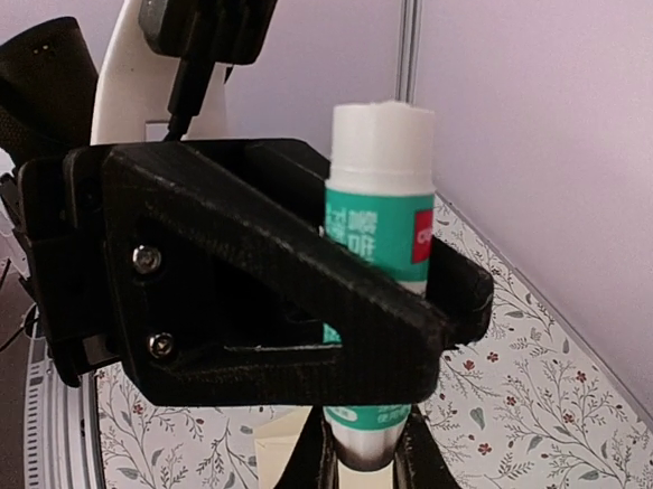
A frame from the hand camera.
how far left-right is the envelope relative to the hand
Roughly is fine.
Left 102 mm
To center the glue stick on the gripper's axis, what sideways and vertical motion is required? Roughly is fine.
Right 2 mm and up 67 mm
In the direction the gripper is pointing, how far off is the envelope? Roughly is fine.
195 mm
